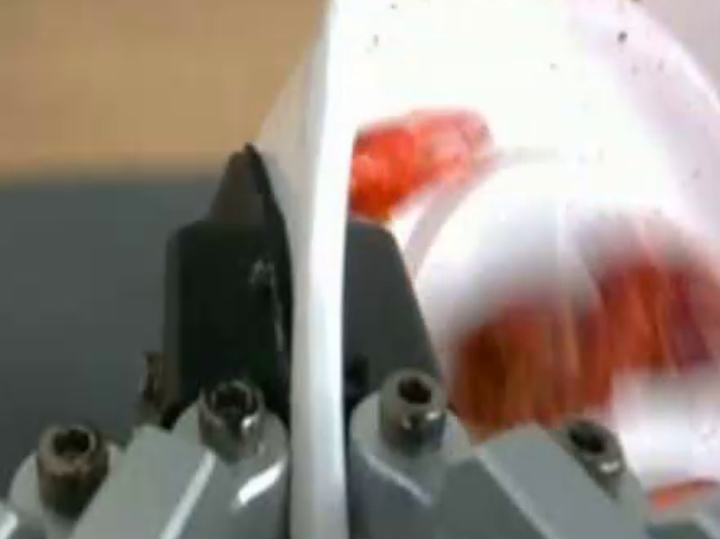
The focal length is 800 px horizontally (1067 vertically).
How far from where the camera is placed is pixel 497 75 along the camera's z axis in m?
0.222

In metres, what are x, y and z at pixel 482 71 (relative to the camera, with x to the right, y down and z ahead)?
(0.031, -0.040, 0.220)

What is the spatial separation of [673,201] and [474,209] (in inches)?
2.37

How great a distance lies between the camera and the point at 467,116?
0.218m

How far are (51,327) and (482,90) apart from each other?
253 mm

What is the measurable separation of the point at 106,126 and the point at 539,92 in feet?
0.973

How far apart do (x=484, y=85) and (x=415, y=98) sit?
0.070 feet

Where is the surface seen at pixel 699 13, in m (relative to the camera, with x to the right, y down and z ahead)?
(0.091, -0.053, 0.238)

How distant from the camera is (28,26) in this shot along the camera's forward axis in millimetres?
457

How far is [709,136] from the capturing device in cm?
24.4

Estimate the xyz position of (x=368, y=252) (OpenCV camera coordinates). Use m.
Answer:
(0.001, -0.002, 0.129)

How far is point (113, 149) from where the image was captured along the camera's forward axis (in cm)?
44.3

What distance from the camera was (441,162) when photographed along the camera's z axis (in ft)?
0.699

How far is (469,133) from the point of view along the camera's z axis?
21.8 centimetres

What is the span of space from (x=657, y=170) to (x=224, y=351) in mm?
164

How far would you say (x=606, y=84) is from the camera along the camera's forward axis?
23.4 cm

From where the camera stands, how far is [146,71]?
480 mm
